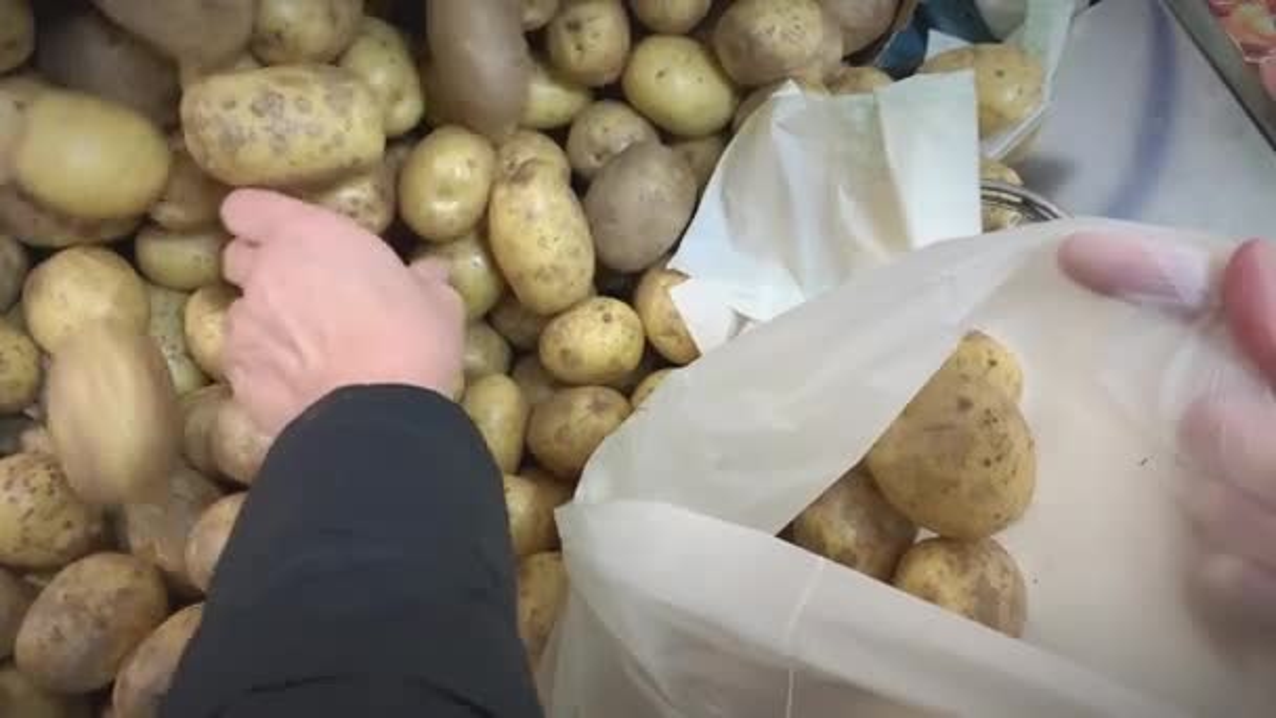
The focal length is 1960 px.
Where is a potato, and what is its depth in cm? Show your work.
Pixel: (282, 127)
Endpoints: (183, 124), (380, 127)
Size in pixels = sqrt((380 - 183)^2 + (127 - 124)^2) = 197 px
True size: about 9.2 cm
Depth = focal length * true size / size in pixels = 1960 * 9.2 / 197 = 91.5 cm
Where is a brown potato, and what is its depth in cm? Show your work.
Pixel: (114, 414)
Endpoints: (99, 324), (126, 502)
Size in pixels = sqrt((126 - 99)^2 + (502 - 324)^2) = 180 px
True size: about 8.3 cm
Depth = focal length * true size / size in pixels = 1960 * 8.3 / 180 = 90.4 cm
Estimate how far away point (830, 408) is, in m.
0.858
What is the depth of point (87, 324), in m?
0.939
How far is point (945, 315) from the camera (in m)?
0.854
